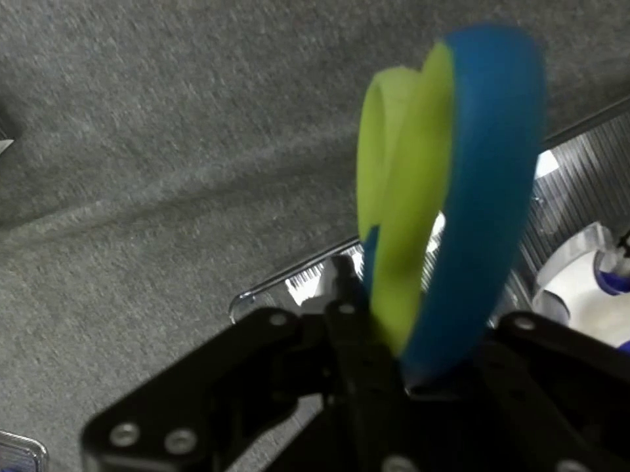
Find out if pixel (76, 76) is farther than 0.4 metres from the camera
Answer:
no
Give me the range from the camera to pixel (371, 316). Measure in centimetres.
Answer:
around 12.5 centimetres
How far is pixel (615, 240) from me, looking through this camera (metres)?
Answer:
around 0.191 metres
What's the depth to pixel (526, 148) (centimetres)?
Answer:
around 7.2 centimetres
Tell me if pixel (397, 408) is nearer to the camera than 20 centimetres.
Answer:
yes
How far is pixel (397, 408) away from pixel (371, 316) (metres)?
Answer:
around 0.042 metres
